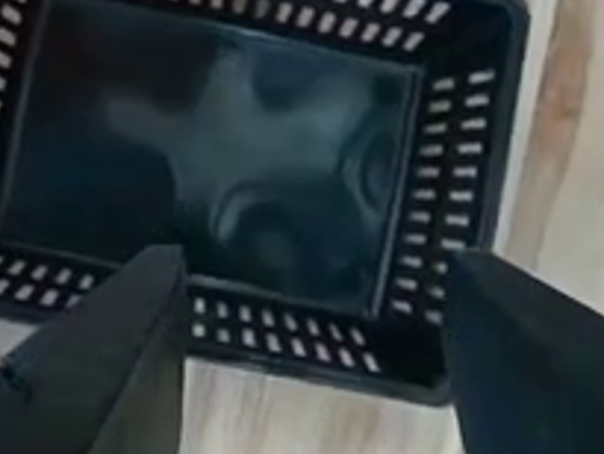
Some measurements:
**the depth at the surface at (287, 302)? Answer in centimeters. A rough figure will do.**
Approximately 31 centimeters.

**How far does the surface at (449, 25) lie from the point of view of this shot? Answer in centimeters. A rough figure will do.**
Maybe 28 centimeters.

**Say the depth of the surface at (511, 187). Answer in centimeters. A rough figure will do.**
The camera is 32 centimeters from the surface at (511, 187).

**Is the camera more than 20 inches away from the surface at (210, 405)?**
No

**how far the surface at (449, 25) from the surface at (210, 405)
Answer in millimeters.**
Straight line: 142 millimeters.

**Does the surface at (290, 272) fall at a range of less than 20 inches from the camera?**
Yes

